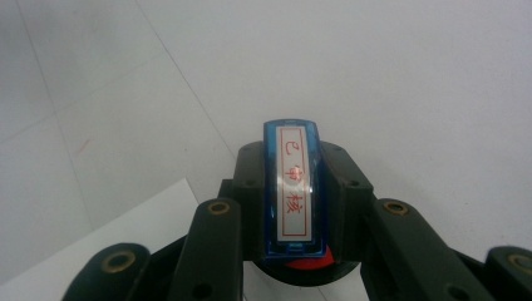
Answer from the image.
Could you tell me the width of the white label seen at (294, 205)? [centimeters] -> Approximately 1 centimeter.
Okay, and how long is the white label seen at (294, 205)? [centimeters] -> Approximately 4 centimeters.
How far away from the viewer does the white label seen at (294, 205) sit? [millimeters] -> Approximately 86 millimeters.
